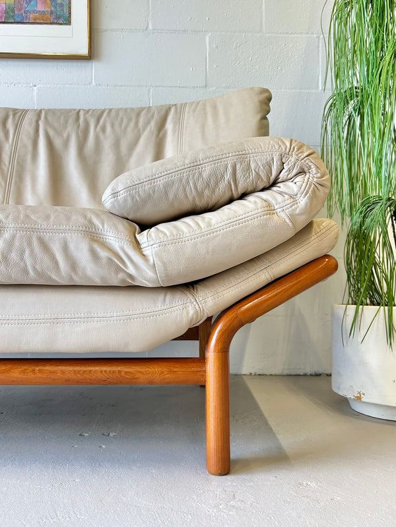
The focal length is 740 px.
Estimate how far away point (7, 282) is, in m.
1.295
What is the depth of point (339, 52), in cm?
176.4
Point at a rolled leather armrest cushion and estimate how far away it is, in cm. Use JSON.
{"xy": [205, 178], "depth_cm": 131.4}
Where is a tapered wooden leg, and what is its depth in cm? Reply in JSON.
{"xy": [219, 394], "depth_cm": 131.9}
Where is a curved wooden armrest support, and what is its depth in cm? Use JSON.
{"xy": [224, 344], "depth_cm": 133.5}
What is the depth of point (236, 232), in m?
1.290
